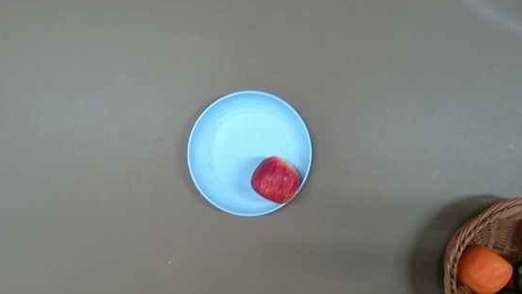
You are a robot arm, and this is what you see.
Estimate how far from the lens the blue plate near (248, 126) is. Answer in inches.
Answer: 23.8
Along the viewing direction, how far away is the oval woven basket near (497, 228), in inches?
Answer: 23.5
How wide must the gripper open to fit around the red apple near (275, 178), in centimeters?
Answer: 7.3
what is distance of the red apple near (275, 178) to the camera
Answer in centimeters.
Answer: 56.8
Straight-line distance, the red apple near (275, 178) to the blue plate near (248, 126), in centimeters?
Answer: 10.3
